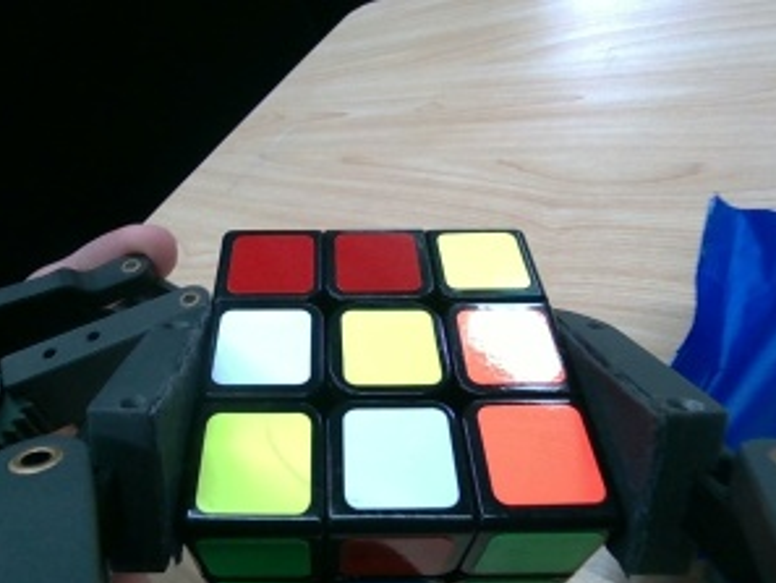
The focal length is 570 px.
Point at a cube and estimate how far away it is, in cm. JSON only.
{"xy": [385, 380], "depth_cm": 8.6}
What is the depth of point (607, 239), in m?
0.248
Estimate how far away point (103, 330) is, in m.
0.131
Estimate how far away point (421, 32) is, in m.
0.474
